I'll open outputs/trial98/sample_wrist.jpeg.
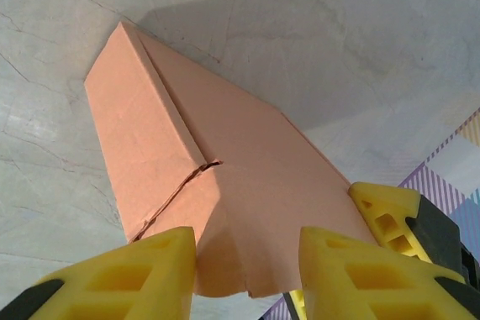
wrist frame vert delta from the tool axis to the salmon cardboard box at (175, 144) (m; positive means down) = -0.015
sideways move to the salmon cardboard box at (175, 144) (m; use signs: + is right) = -0.025
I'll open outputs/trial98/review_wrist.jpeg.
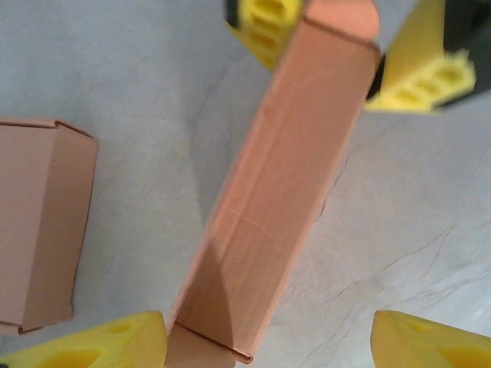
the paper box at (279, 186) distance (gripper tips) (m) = 0.066
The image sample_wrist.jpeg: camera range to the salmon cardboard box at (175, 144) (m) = 0.114
